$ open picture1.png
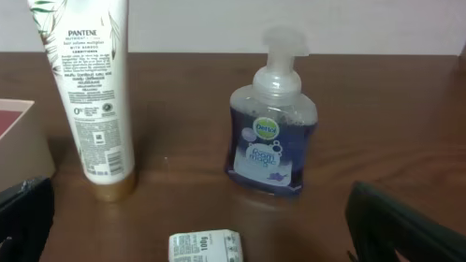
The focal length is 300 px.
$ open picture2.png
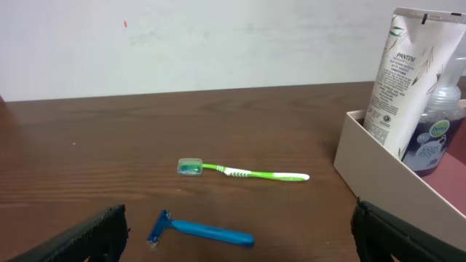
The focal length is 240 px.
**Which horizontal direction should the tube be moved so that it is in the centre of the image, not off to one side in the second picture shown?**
left

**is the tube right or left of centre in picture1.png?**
left

